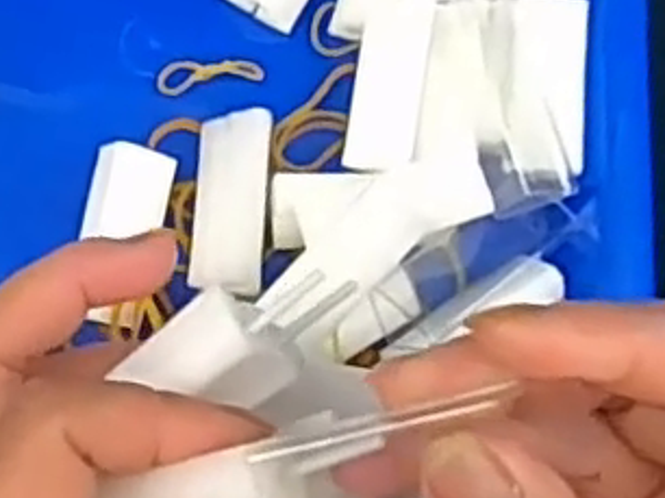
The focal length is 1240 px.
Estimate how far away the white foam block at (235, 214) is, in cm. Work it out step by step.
Endpoints: (249, 108), (234, 295)
Real size ≈ 4.8 cm
Apparent size = √((249 − 234)² + (295 − 108)²) = 188 px
Distance from the camera = focal length × real size / apparent size = 1240 × 4.8 / 188 = 31.7 cm
